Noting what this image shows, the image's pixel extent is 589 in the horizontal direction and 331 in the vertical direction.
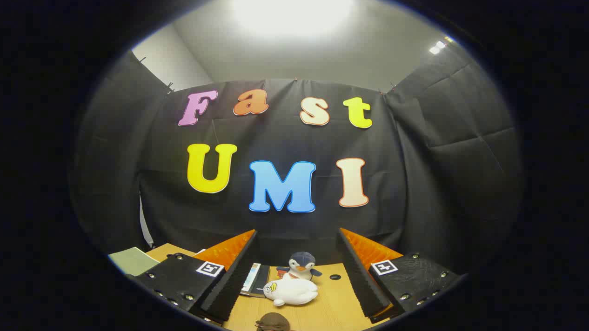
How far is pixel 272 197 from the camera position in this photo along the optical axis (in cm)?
76.2

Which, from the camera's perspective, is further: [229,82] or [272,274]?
[229,82]

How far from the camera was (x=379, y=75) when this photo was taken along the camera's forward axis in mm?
1685

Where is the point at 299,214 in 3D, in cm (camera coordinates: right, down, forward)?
(2.7, 28.9, 74.8)

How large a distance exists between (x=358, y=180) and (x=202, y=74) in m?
3.13

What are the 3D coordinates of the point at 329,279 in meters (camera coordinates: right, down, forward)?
(0.147, 0.564, 0.469)

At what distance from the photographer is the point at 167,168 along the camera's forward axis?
765mm

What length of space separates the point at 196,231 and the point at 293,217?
59.2 cm

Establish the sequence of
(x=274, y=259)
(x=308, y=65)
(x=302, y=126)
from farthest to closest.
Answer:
(x=308, y=65) > (x=302, y=126) > (x=274, y=259)

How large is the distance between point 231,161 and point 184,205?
43.2 centimetres

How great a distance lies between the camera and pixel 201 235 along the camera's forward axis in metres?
0.67

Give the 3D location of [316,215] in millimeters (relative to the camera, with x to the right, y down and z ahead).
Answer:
(112, 296, 751)

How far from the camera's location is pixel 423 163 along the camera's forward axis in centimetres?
68.6

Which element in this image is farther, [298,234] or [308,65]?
[308,65]

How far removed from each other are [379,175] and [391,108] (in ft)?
2.10

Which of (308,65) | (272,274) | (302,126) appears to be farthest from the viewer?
(308,65)

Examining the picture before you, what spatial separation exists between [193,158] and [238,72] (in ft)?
7.70

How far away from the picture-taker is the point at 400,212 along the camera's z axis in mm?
749

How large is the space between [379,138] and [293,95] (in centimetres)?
67.2

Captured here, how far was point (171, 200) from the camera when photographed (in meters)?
0.71

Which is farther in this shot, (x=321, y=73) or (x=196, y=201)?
(x=321, y=73)

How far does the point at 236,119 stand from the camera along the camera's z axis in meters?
0.89

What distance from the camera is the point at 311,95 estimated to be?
0.97m
